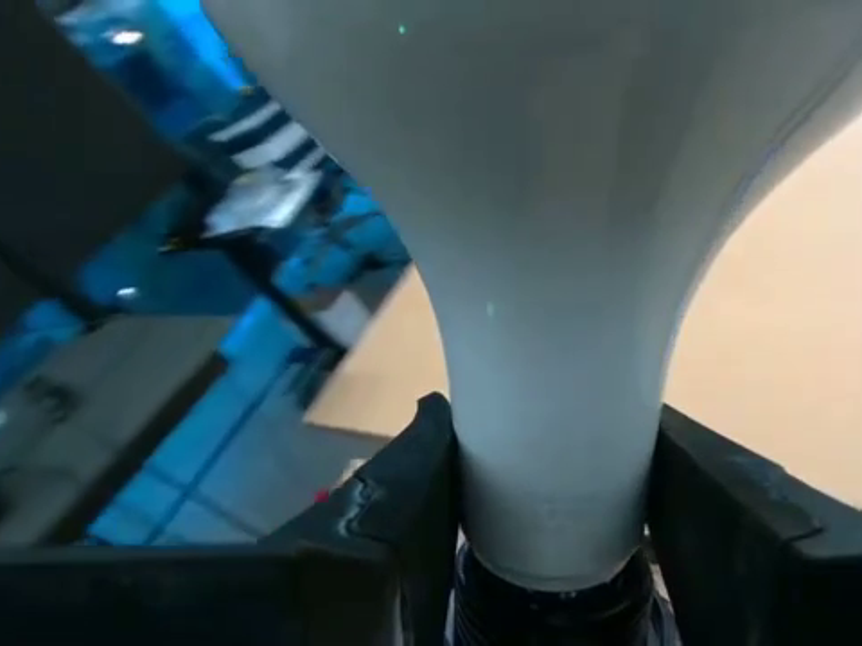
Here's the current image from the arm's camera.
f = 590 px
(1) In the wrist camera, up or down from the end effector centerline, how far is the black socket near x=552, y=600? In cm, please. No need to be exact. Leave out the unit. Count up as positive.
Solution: -2
